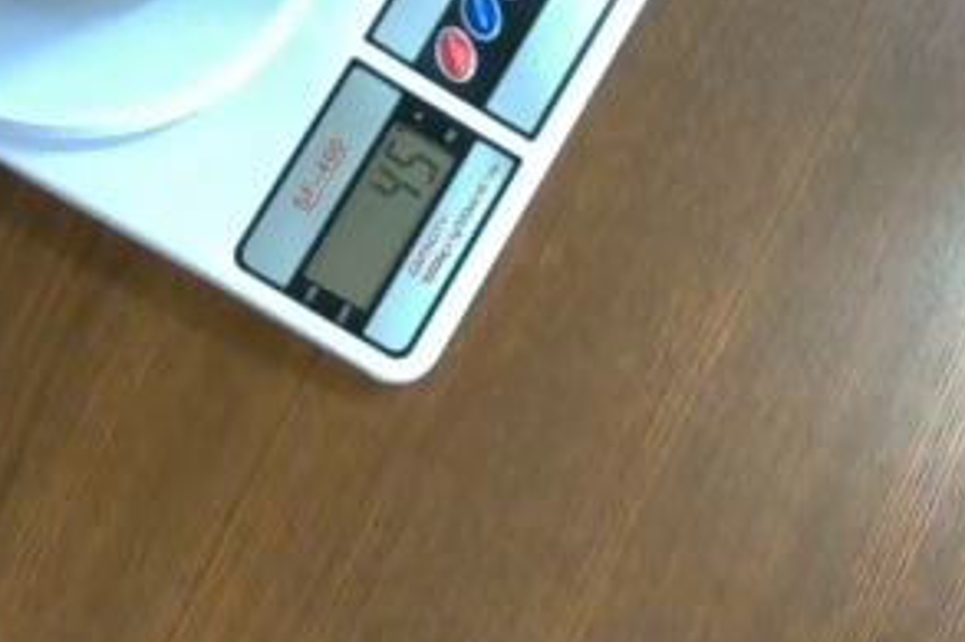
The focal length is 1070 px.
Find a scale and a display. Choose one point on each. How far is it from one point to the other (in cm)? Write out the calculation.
Scale: at (291, 97), depth: about 29.7 cm
Display: at (410, 169), depth: about 30.0 cm
Difference in the image plane: about 3.8 cm
Depth difference = 30.0 - 29.7 = 0.3 cm
Straight-line distance = sqrt(difference in the image plane^2 + depth difference^2) = sqrt(3.8^2 + 0.3^2) = 3.8 cm
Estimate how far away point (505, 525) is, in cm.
30.8
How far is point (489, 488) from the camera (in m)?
0.309
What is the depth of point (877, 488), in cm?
30.9
